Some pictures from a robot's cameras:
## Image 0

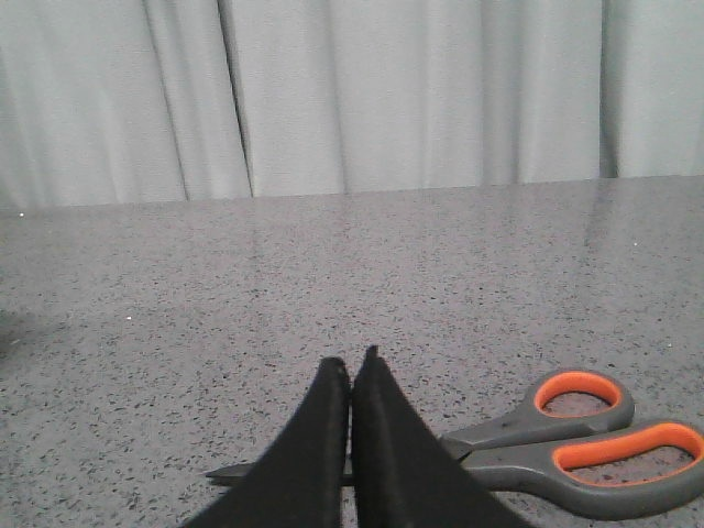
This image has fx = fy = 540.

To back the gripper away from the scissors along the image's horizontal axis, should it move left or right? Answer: Left
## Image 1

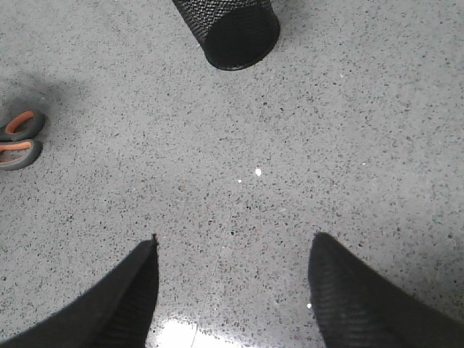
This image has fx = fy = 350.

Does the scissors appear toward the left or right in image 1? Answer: Left
